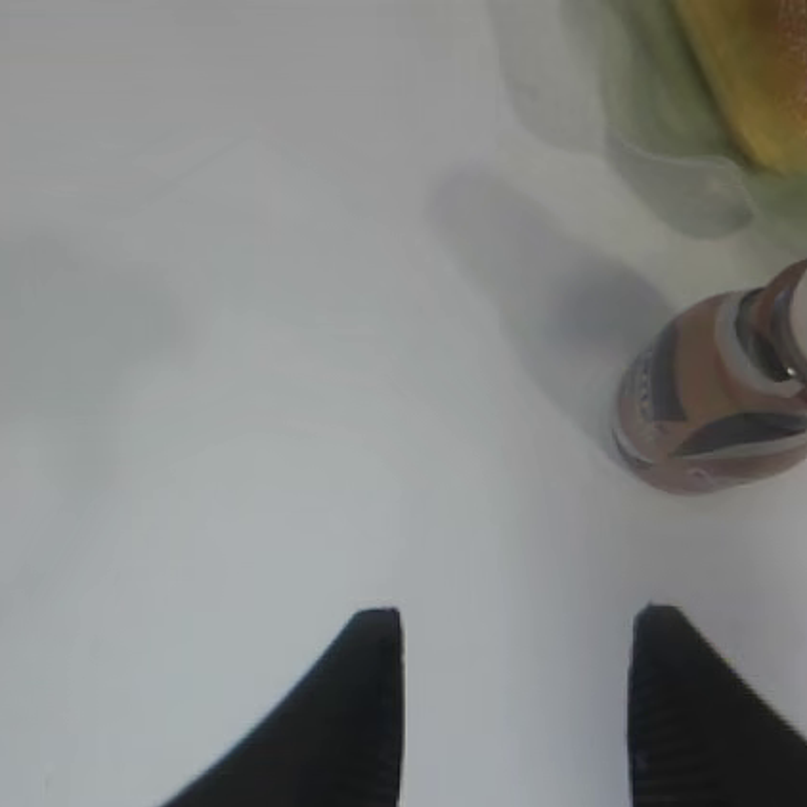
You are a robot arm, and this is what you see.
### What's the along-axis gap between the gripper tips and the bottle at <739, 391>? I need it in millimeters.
135

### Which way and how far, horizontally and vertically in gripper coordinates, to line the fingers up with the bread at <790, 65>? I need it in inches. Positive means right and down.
3.8, -2.8

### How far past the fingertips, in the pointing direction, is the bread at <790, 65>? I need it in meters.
0.247

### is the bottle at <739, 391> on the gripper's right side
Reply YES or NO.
YES

